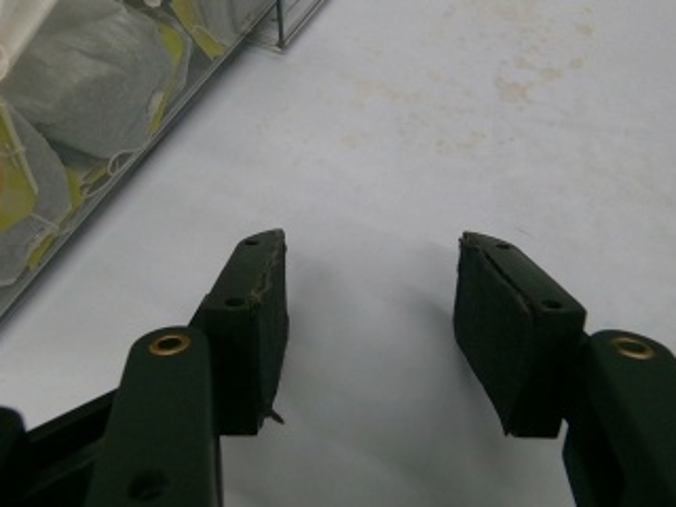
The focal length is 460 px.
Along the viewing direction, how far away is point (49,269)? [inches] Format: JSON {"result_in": 4.5}
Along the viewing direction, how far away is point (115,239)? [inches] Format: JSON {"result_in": 4.8}
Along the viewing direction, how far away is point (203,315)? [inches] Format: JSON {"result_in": 2.7}
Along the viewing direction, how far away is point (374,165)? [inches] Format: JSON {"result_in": 5.4}
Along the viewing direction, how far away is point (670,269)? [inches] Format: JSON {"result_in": 4.8}
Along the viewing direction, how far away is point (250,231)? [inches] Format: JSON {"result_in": 4.8}
